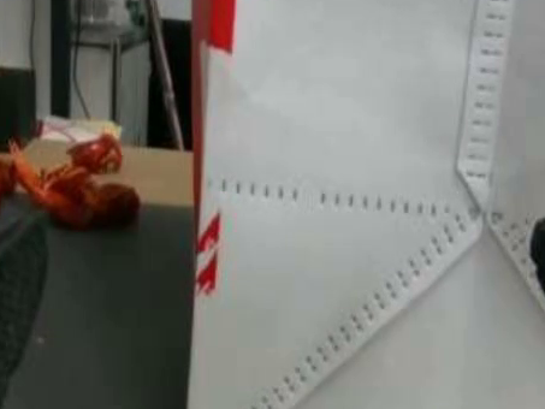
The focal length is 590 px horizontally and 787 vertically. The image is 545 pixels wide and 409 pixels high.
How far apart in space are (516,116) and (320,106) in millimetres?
63

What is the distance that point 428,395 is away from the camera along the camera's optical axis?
20.3 cm

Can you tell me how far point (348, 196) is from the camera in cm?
19.4

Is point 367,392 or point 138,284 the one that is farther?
point 138,284

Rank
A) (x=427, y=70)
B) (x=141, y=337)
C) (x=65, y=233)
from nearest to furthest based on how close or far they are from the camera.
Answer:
1. (x=427, y=70)
2. (x=141, y=337)
3. (x=65, y=233)

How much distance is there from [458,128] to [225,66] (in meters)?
0.077

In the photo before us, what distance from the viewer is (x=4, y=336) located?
0.097 m

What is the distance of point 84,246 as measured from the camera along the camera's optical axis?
44.6 centimetres

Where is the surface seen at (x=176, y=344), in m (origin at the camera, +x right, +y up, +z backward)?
(-0.055, -0.060, -0.329)

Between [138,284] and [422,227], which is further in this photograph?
[138,284]

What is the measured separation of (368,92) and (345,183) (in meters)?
0.023

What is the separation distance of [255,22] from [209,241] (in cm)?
5.6

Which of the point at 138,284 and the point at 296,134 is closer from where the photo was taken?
the point at 296,134

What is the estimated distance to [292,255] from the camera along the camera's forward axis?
0.197 metres

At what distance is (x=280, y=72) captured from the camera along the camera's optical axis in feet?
0.618

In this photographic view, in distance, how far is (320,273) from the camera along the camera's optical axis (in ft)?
0.648

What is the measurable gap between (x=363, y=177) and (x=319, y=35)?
0.038 metres

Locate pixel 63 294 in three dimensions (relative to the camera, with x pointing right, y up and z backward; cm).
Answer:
(-13.7, -4.4, -37.2)

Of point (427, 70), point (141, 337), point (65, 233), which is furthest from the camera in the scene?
point (65, 233)

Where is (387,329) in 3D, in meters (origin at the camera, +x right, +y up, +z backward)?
(0.039, -0.032, -0.200)

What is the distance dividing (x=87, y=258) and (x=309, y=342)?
0.893 feet

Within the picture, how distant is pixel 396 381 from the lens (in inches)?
7.97

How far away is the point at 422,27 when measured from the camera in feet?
0.617
